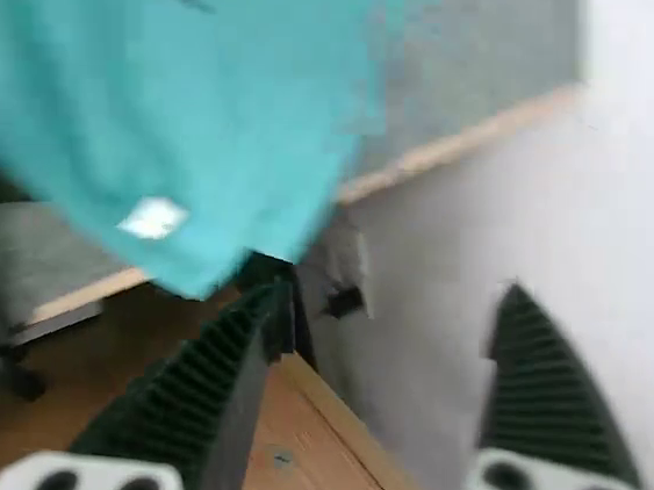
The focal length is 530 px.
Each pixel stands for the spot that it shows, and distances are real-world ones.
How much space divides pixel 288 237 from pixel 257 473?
0.13 m

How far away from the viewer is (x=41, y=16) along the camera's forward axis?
0.20 meters

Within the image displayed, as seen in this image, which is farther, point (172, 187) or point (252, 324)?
point (172, 187)

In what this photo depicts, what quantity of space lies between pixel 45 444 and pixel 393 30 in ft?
1.01

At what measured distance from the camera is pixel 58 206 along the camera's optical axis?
0.753 feet

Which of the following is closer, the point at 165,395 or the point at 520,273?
the point at 165,395

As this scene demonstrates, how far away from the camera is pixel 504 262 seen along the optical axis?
585mm

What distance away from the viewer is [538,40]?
361 millimetres

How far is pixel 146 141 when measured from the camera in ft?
0.80

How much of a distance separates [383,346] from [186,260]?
0.64m

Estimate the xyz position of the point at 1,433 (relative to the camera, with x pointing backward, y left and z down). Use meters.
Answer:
(-0.304, 0.191, 0.111)

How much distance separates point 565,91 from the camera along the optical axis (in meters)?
0.39

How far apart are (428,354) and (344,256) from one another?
214 millimetres

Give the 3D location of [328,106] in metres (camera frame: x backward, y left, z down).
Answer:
(-0.290, -0.001, -0.077)

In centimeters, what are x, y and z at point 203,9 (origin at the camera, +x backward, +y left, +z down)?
(-23.9, 5.6, -10.8)

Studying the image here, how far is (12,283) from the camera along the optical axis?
0.25 meters

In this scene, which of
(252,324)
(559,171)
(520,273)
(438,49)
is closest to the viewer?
(252,324)

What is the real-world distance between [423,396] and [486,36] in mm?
602

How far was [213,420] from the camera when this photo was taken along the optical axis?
0.301 ft

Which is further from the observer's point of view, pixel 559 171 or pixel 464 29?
pixel 559 171

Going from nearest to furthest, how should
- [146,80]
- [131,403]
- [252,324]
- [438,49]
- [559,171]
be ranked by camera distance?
[131,403] → [252,324] → [146,80] → [438,49] → [559,171]

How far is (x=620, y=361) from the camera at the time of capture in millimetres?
507

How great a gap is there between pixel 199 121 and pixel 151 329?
0.619 feet
